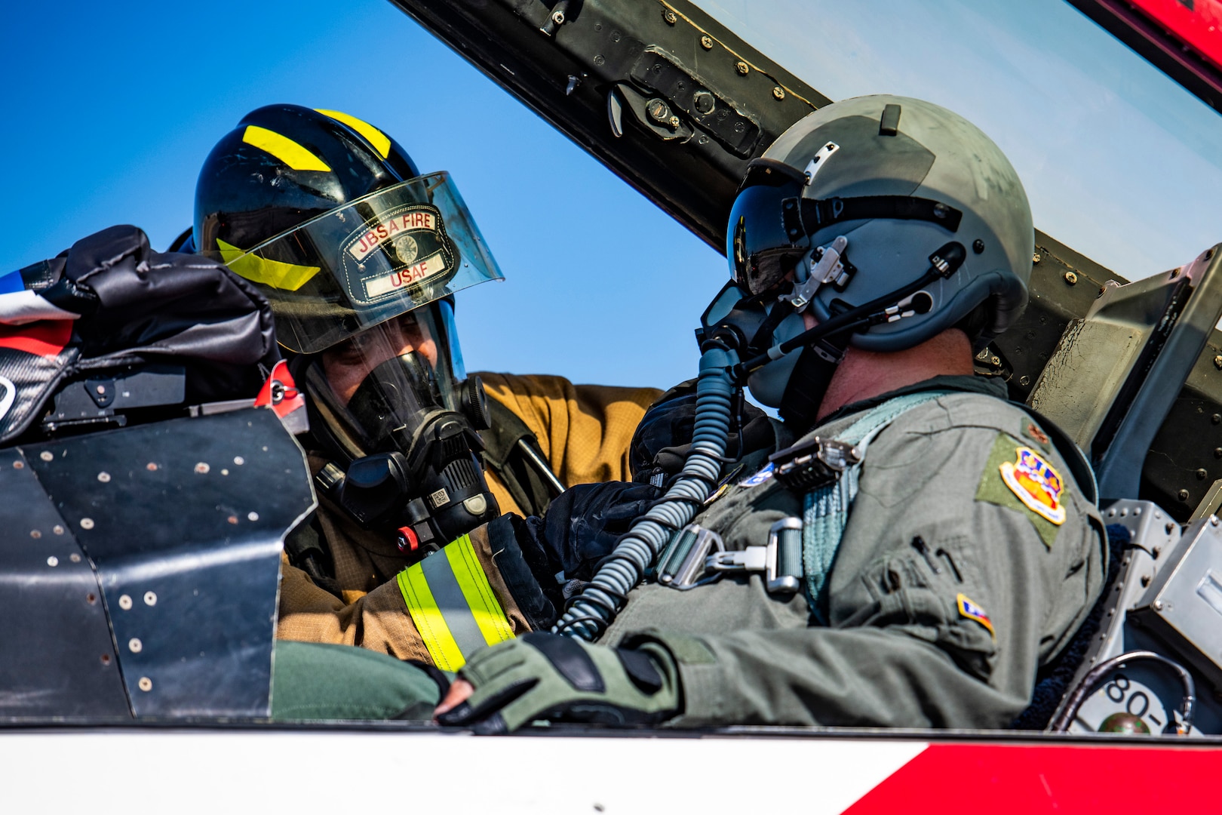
object width the green flight helmet near column 885, row 220: 0.25 metres.
the corrugated oxygen hose near column 665, row 511 - width: 0.04 metres.
estimated 3D distance, the green flight helmet near column 885, row 220 to the corrugated oxygen hose near column 665, row 511: 0.35 metres.
